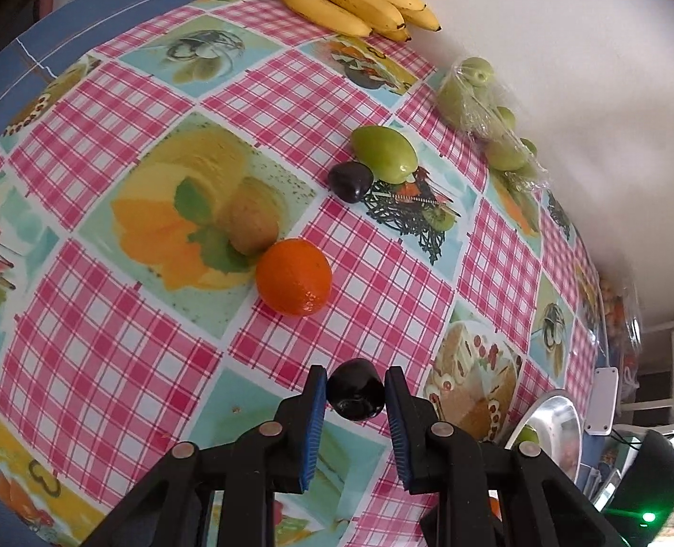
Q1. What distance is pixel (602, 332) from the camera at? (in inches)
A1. 14.7 inches from the camera.

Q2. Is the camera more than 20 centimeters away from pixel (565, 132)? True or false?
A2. true

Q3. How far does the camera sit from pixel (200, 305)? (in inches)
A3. 5.7 inches.

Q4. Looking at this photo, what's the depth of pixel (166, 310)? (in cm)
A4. Close to 13.7 centimeters.

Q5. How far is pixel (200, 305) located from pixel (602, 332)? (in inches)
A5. It's about 24.6 inches.

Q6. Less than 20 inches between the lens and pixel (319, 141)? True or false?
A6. true

